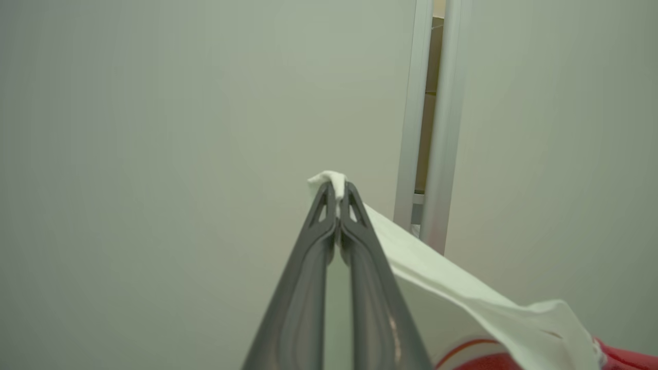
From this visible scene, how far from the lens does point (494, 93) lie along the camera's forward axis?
0.389m

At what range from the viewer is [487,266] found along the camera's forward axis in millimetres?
388

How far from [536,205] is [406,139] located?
0.778ft

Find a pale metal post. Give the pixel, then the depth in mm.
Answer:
(437, 129), 389 mm

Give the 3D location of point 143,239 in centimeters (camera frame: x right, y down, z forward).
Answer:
(-26.7, 9.1, 35.7)

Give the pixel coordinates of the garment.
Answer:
[462,287]

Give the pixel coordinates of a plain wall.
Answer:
(153, 129)

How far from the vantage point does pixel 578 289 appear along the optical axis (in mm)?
398

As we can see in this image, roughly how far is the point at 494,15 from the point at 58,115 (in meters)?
0.641

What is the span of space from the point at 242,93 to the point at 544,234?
1.696 ft

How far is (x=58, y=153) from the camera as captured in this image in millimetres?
343

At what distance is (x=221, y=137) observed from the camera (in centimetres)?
36.2

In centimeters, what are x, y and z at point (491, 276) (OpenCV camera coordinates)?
(25.7, 15.8, 38.9)

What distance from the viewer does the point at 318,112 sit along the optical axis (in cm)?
37.2

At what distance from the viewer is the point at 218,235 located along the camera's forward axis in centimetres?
36.5

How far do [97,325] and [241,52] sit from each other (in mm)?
457

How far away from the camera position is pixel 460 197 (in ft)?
1.267
